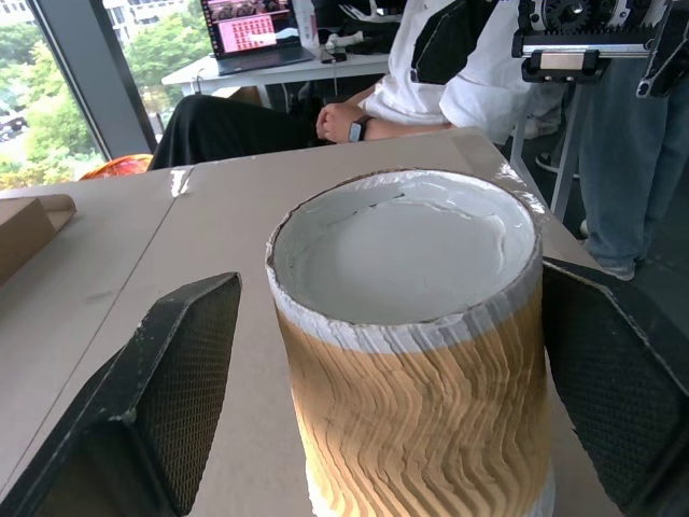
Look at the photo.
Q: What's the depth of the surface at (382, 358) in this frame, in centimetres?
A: 6.8 centimetres.
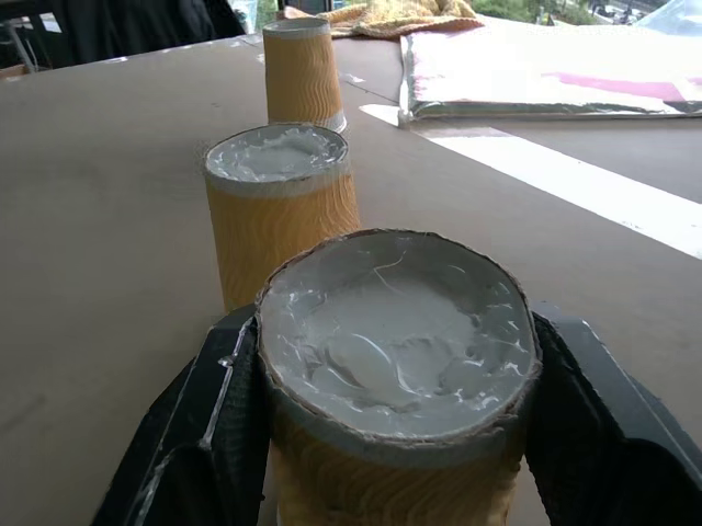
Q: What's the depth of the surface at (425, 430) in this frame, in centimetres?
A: 6.5 centimetres.
